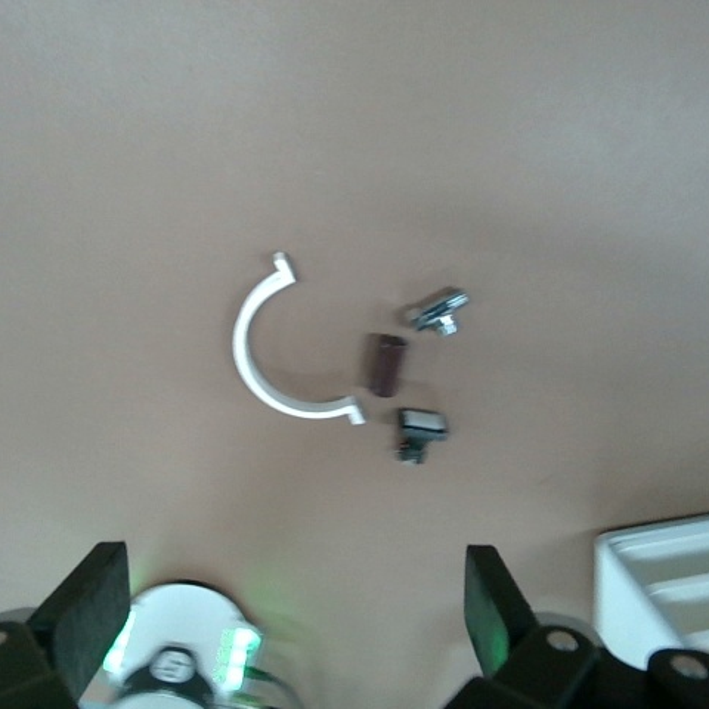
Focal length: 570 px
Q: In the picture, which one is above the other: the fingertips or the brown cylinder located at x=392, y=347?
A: the brown cylinder located at x=392, y=347
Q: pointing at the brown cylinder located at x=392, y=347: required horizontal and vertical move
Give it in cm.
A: 7.0 to the right, 3.8 up
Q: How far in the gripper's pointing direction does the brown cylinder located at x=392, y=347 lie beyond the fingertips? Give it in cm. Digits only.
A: 42.3
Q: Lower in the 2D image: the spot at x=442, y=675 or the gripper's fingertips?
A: the spot at x=442, y=675
